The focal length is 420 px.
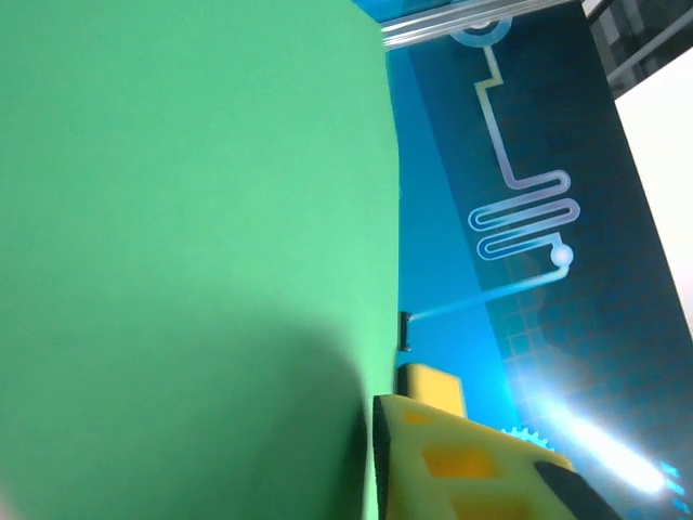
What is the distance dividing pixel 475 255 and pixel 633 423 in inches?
11.71

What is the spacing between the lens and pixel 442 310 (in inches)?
24.26

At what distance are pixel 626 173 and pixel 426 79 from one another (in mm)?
320

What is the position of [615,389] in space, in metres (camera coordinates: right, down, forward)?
(0.356, 0.172, 0.552)

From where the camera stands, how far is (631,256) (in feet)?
1.886

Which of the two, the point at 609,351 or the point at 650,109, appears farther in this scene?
the point at 650,109

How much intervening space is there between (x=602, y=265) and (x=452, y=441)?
0.610m

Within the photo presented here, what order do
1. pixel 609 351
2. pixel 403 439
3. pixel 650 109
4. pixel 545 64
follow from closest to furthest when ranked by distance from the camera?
pixel 403 439 → pixel 609 351 → pixel 545 64 → pixel 650 109

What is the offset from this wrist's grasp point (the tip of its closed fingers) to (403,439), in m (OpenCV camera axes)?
(0.008, -0.005, -0.025)

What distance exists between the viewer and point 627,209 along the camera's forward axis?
585 millimetres

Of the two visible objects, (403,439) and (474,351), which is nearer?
(403,439)

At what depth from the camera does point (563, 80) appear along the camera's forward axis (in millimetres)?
619

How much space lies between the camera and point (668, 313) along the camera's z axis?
1.836ft

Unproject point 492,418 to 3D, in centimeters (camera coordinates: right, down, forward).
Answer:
(19.9, 21.7, 57.2)

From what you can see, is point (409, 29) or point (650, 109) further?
point (650, 109)

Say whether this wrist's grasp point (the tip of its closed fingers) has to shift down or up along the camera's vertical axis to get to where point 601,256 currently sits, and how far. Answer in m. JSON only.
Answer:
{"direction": "up", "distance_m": 0.039}

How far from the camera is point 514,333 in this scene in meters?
0.584

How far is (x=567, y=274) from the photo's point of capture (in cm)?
58.2

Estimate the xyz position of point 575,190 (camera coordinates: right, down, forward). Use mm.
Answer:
(327, -99, 597)

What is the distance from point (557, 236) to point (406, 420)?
59.5cm

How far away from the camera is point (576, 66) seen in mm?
620

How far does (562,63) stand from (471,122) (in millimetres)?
160

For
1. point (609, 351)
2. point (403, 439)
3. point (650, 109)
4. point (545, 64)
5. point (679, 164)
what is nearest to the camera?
point (403, 439)

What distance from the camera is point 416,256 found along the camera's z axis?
63.9 centimetres

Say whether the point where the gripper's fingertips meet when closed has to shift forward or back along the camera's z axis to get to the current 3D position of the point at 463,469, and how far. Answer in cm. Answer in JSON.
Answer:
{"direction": "back", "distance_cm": 2.4}

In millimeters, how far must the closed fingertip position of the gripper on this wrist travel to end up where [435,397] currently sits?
59

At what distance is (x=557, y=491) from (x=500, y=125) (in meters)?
0.646
